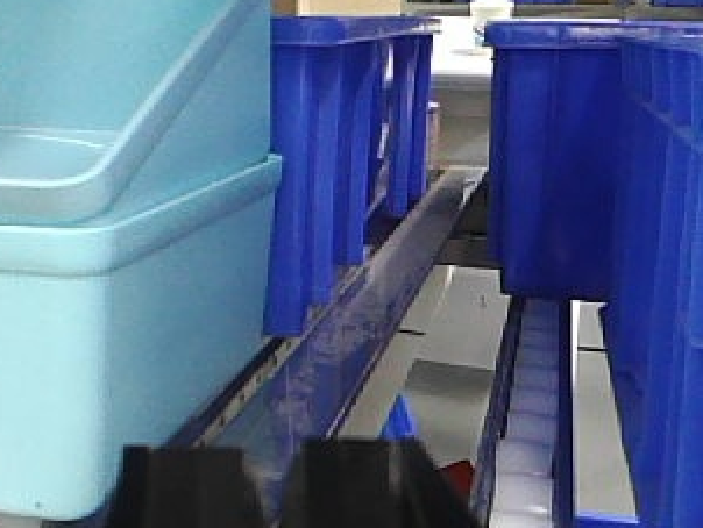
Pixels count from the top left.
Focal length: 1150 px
[request] Give me the range from the camera to the surface at (36, 412).
[reply] 37.0 cm.
[request] How much further from the lens than the surface at (685, 203) is the surface at (515, 264)?
[reply] 38.7 cm.
[request] Checking: how far is the surface at (40, 291) from my camera right now?
[reply] 35.8 cm.
[request] Is the surface at (199, 136) at a shallower depth than the surface at (545, 438)? True or false?
[reply] True.
[request] Report the depth value at the surface at (301, 84).
[reply] 56.2 cm.
